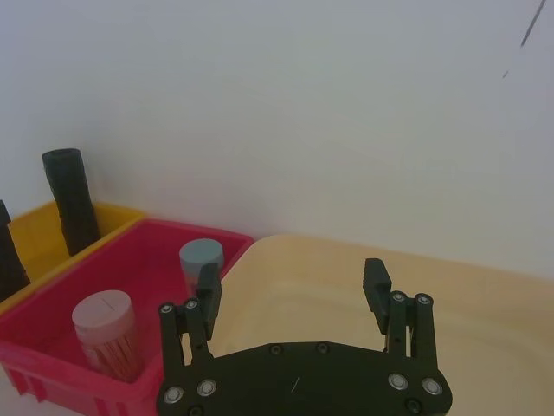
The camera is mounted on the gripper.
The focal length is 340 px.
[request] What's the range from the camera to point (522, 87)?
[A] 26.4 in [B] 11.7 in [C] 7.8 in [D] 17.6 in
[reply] B
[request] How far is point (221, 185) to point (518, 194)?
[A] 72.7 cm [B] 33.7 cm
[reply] B
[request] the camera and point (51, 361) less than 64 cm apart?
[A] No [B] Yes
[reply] B
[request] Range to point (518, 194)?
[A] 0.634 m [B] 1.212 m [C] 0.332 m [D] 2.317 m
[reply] C
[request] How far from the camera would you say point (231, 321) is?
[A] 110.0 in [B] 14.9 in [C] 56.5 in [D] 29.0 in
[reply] B
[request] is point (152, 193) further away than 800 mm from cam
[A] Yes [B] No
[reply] B
